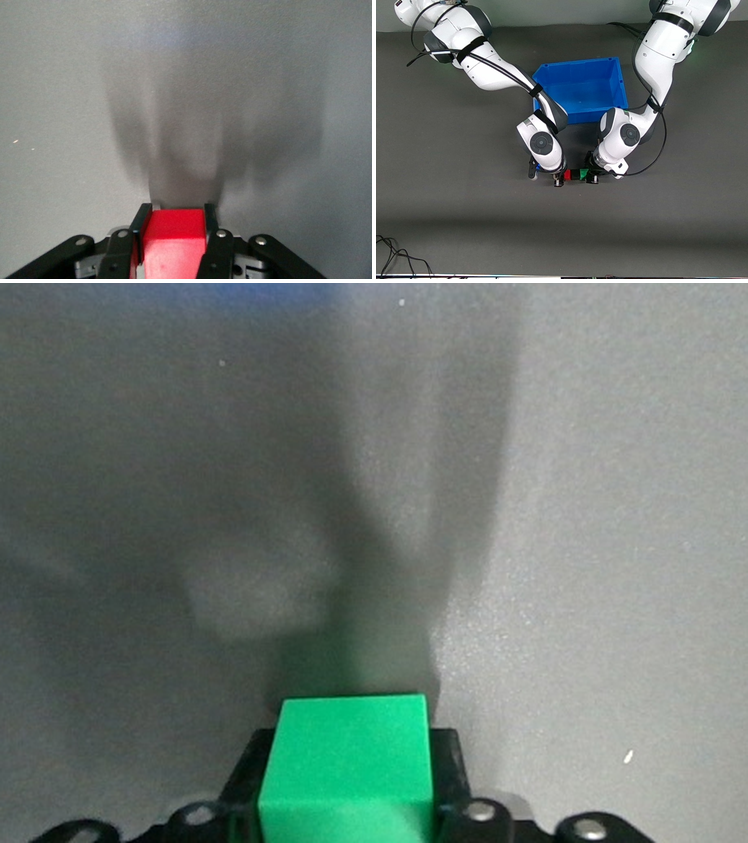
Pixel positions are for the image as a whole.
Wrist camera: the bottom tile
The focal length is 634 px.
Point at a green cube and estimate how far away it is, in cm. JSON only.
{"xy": [347, 809], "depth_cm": 12.5}
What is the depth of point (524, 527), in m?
0.142
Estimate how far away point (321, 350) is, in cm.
11.6
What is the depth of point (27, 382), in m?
0.112
